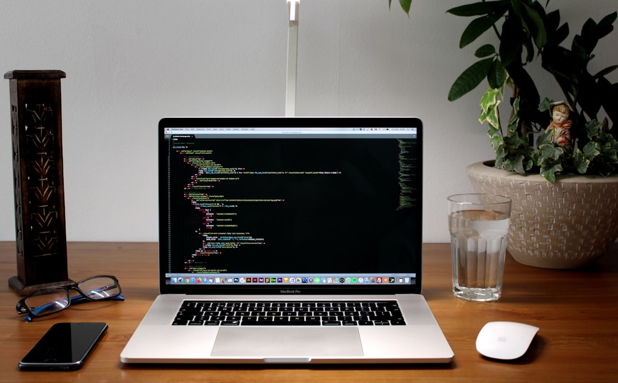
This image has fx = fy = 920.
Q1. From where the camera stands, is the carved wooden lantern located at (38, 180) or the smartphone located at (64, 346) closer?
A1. The smartphone.

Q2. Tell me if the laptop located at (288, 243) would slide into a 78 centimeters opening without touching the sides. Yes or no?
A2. Yes.

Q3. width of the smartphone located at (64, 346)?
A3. 5.6 centimeters.

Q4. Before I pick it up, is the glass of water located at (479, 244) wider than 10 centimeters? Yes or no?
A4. No.

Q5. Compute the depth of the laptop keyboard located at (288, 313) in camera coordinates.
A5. 112.2 centimeters.

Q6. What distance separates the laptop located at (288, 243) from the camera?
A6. 118.7 centimeters.

